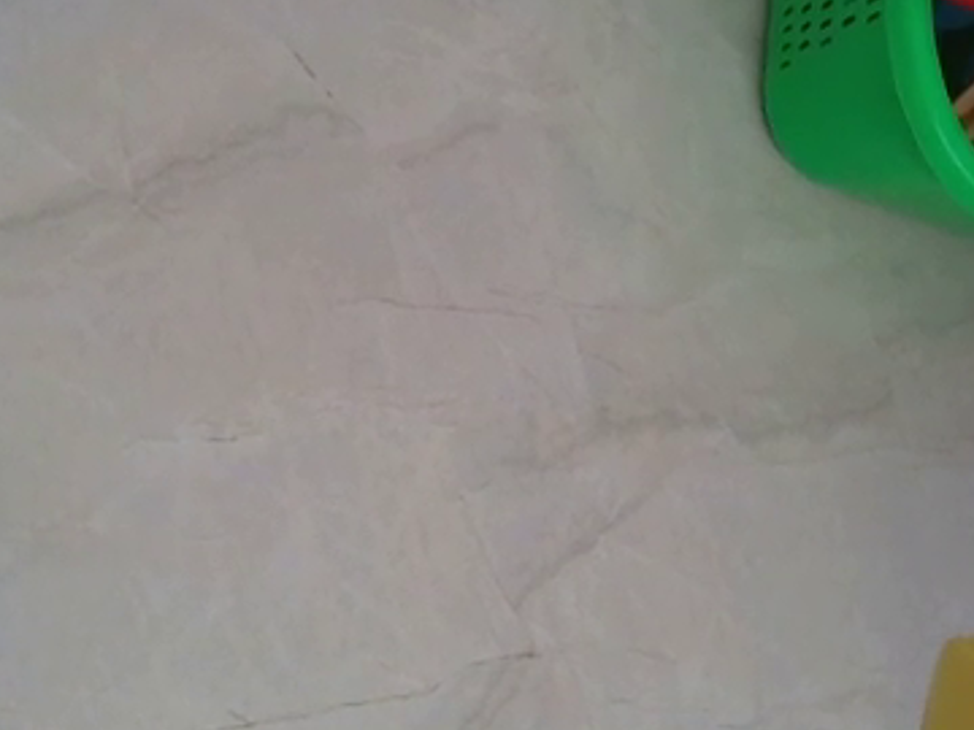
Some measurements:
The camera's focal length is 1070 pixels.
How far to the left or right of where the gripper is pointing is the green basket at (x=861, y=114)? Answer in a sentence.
Taken left-right from the claw, the green basket is located 0.147 m right.

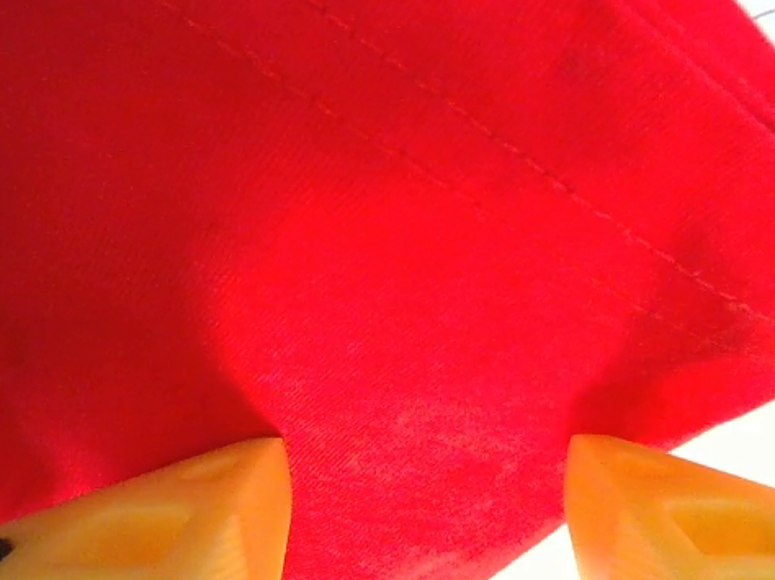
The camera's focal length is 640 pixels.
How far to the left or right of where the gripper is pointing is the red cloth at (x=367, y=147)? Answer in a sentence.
Taken left-right from the claw, the red cloth is located 0.006 m left.

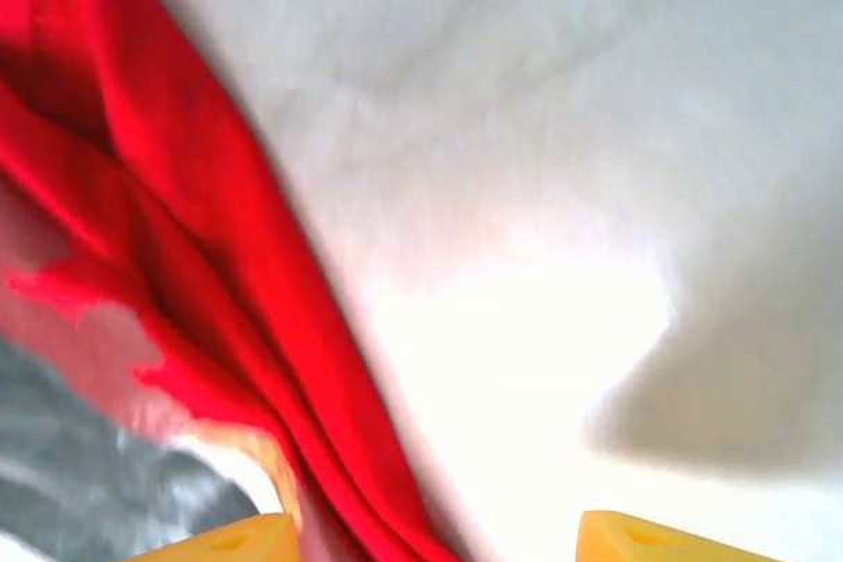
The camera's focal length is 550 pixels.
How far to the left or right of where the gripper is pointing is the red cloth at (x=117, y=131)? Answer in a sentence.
Taken left-right from the claw, the red cloth is located 0.052 m left.

